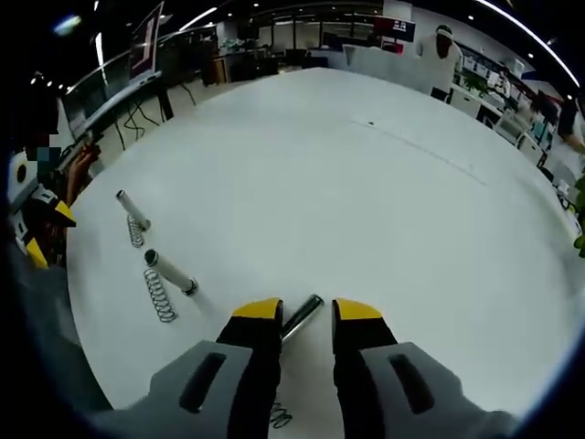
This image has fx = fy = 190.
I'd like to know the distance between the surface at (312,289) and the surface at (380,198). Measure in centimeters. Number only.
12.5
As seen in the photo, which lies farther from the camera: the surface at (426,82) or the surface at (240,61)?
surface at (240,61)
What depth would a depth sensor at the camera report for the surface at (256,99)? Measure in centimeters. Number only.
43.4
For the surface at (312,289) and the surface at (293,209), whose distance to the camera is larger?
surface at (293,209)
